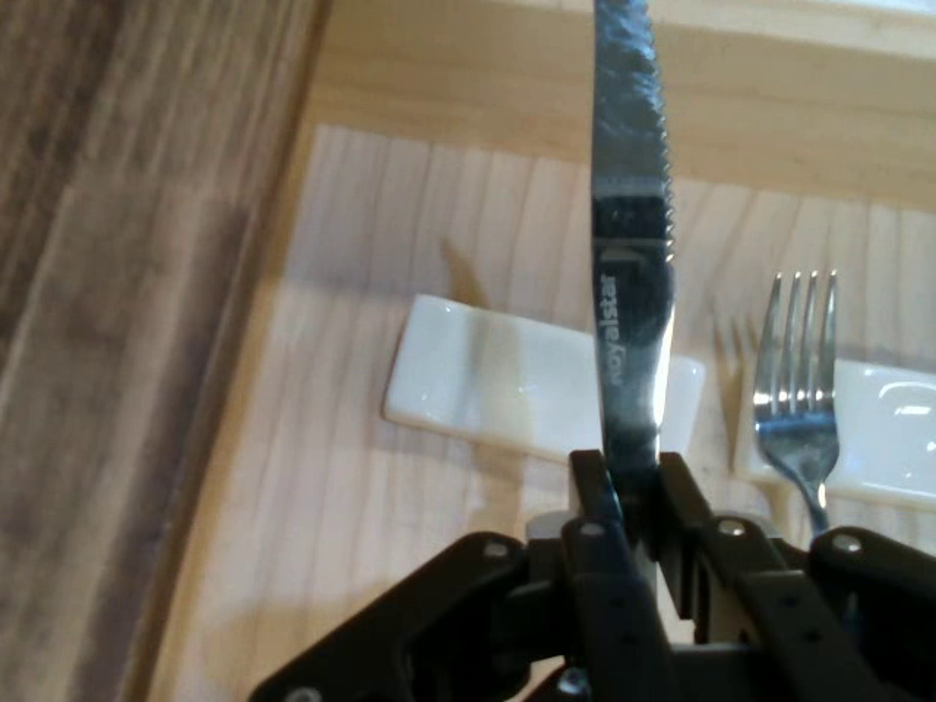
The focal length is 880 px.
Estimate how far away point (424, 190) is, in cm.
34.2
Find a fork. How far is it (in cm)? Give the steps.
Location: (794, 386)
Edge pixels: (753, 405), (832, 403)
Apparent size = sqrt((832 - 753)^2 + (405 - 403)^2) = 79 px
True size ≈ 2.5 cm
Depth = focal length * true size / apparent size = 880 * 2.5 / 79 = 27.8 cm
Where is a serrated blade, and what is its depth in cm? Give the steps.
Location: (632, 242)
Edge pixels: (593, 256), (671, 254)
Apparent size = sqrt((671 - 593)^2 + (256 - 254)^2) = 78 px
True size ≈ 1.4 cm
Depth = focal length * true size / apparent size = 880 * 1.4 / 78 = 15.8 cm
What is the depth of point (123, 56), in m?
0.24
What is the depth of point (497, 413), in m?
0.31
